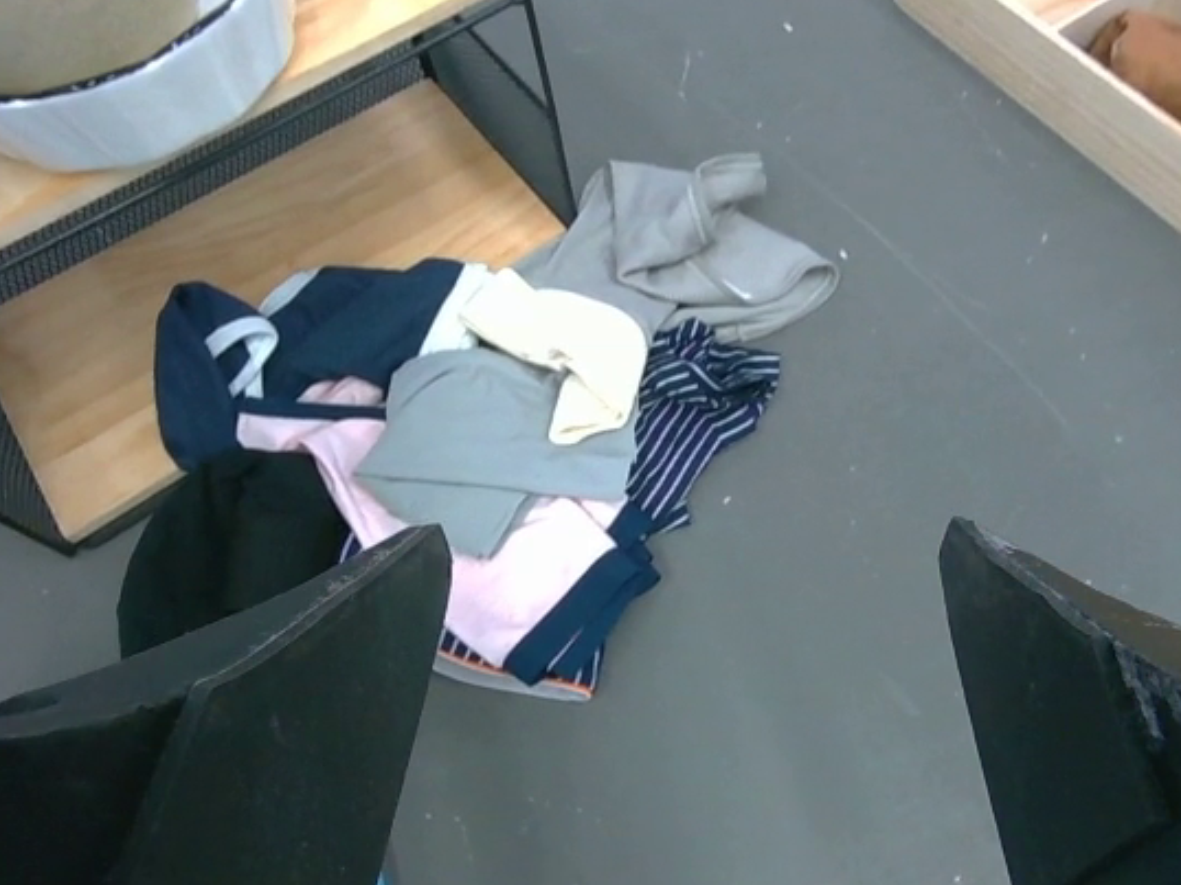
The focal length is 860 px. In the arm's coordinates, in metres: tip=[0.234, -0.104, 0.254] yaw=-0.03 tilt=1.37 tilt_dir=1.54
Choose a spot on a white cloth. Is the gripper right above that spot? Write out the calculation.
White cloth: pixel (565, 332)
Spot straight below the gripper: (704, 753)
Gap right in the image ≈ -0.063 m
Gap up in the image ≈ 0.180 m
Image right, in the arm's axes = (cos(yaw), sin(yaw)) = (cos(-0.03), sin(-0.03)) = (1.000, -0.030)
Image up, in the arm's axes = (-sin(yaw), cos(yaw)) = (0.030, 1.000)
Move = gap right × image right + gap up × image up = -0.063 × (1.000, -0.030) + 0.180 × (0.030, 1.000) = (-0.058, 0.182) m
Goal = tip + move = (0.234, -0.104) + (-0.058, 0.182) = (0.176, 0.078) m
Distance to move = √((-0.058)² + 0.182²) = 0.191 m
Lined up (within 0.02 m)? 0.191 ≥ 0.02, so no
